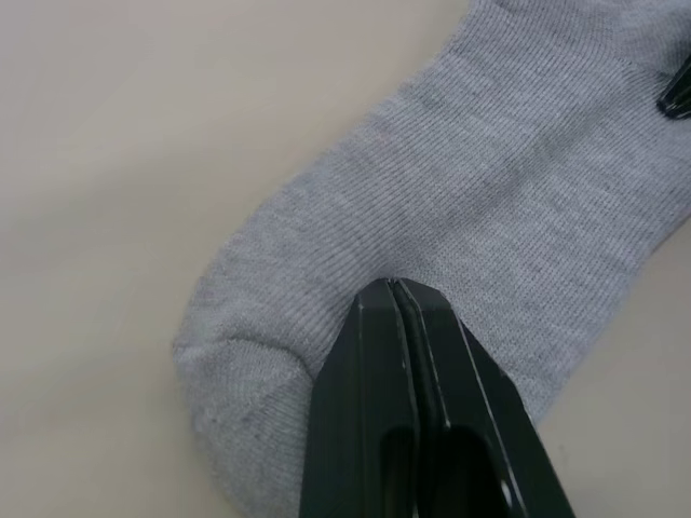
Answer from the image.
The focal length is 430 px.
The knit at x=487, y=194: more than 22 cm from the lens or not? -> no
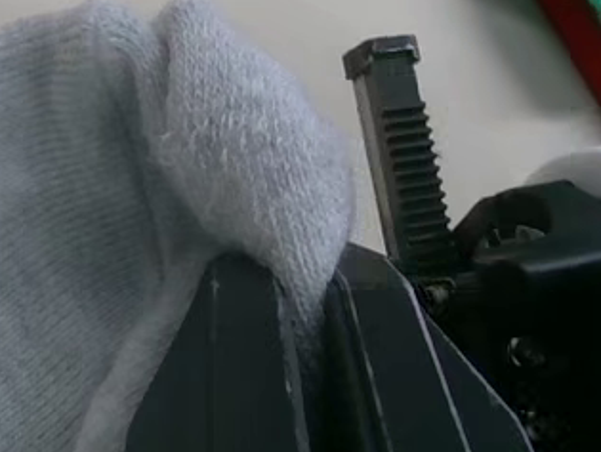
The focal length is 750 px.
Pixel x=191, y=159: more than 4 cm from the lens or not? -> yes
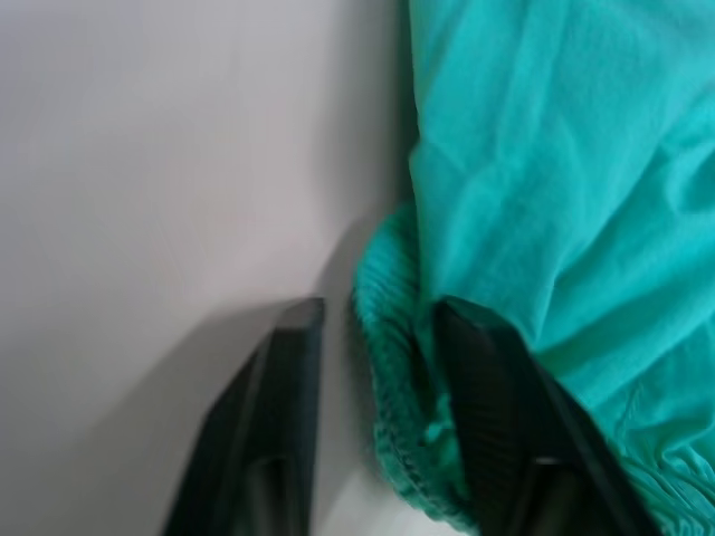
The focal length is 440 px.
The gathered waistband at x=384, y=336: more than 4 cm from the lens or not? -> yes
